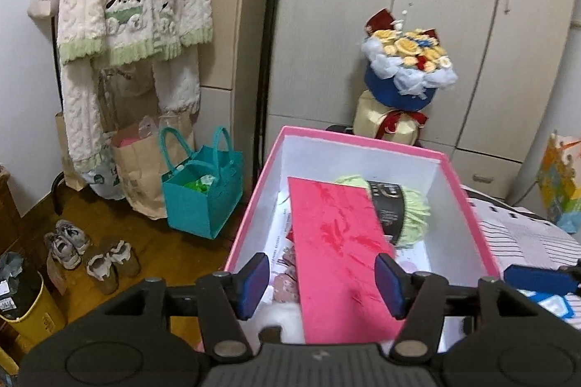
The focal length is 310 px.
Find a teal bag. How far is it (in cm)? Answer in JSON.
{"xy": [200, 197], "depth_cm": 87.1}
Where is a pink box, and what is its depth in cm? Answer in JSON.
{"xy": [472, 222], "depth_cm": 26.7}
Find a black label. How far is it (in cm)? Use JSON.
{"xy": [398, 201], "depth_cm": 34.0}
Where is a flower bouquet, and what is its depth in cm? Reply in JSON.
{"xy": [406, 57], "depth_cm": 68.1}
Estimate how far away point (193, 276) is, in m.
1.051
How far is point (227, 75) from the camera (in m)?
1.097
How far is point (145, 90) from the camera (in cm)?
108.7
